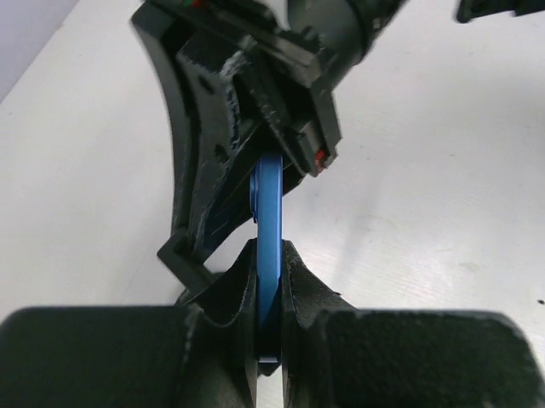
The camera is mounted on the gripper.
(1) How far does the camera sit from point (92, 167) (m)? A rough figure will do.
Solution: Maybe 0.38 meters.
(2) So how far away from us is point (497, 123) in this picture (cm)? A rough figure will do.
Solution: Roughly 41 centimeters from the viewpoint.
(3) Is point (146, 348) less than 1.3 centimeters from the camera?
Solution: no
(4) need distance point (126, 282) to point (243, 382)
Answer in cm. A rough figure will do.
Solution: It's about 32 centimeters.
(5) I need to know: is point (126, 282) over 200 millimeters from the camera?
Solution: yes
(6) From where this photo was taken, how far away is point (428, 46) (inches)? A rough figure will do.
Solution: The camera is 17 inches from point (428, 46).
